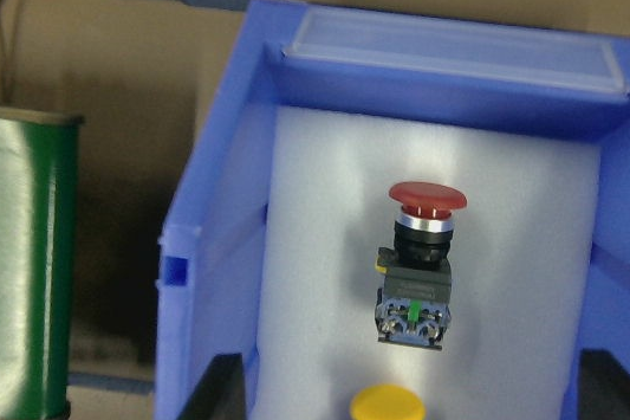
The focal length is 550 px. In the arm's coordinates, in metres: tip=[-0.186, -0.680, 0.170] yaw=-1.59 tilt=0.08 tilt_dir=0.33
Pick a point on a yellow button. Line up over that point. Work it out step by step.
Yellow button: pixel (387, 411)
Spot straight below the gripper: (399, 279)
Error right in the picture: about -0.008 m
Error up in the picture: about -0.071 m
Picture right, in the arm's axes = (cos(yaw), sin(yaw)) = (cos(-1.59), sin(-1.59)) = (-0.019, -1.000)
Picture up, in the arm's axes = (-sin(yaw), cos(yaw)) = (1.000, -0.019)
Move = error right * picture right + error up * picture up = -0.008 * (-0.019, -1.000) + (-0.071) * (1.000, -0.019) = (-0.071, 0.009) m
Goal = tip + move = (-0.186, -0.680) + (-0.071, 0.009) = (-0.257, -0.671) m
Distance to move = sqrt((-0.071)^2 + 0.009^2) = 0.072 m
Already lined up (within 0.02 m)? 0.072 >= 0.02, so no
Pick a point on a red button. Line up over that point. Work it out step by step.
Red button: pixel (424, 200)
Spot straight below the gripper: (399, 279)
Error right in the picture: about 0.013 m
Error up in the picture: about 0.037 m
Picture right, in the arm's axes = (cos(yaw), sin(yaw)) = (cos(-1.59), sin(-1.59)) = (-0.019, -1.000)
Picture up, in the arm's axes = (-sin(yaw), cos(yaw)) = (1.000, -0.019)
Move = error right * picture right + error up * picture up = 0.013 * (-0.019, -1.000) + 0.037 * (1.000, -0.019) = (0.037, -0.014) m
Goal = tip + move = (-0.186, -0.680) + (0.037, -0.014) = (-0.149, -0.694) m
Distance to move = sqrt(0.037^2 + (-0.014)^2) = 0.040 m
Already lined up (within 0.02 m)? 0.040 >= 0.02, so no
